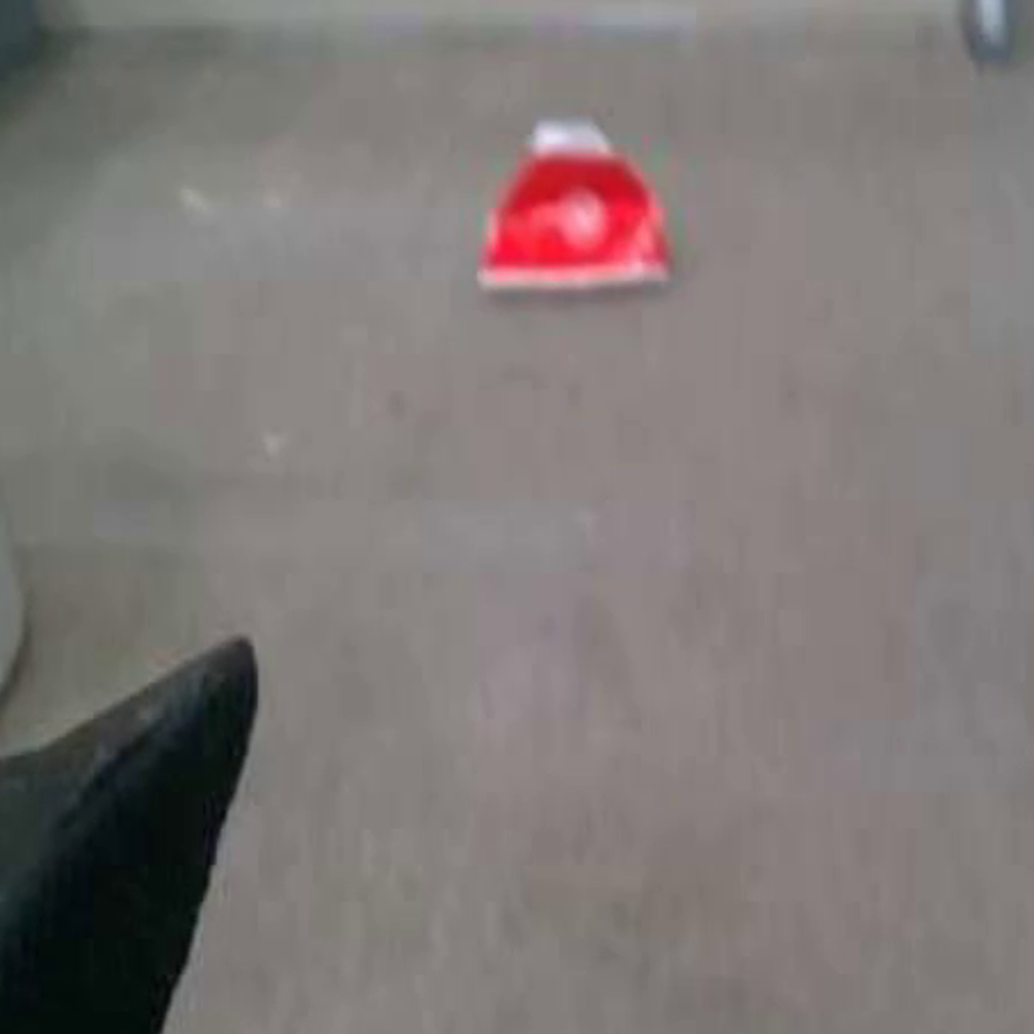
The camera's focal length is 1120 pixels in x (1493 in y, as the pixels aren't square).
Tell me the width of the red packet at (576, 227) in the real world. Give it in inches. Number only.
5.7
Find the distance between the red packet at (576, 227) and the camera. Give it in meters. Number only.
0.971
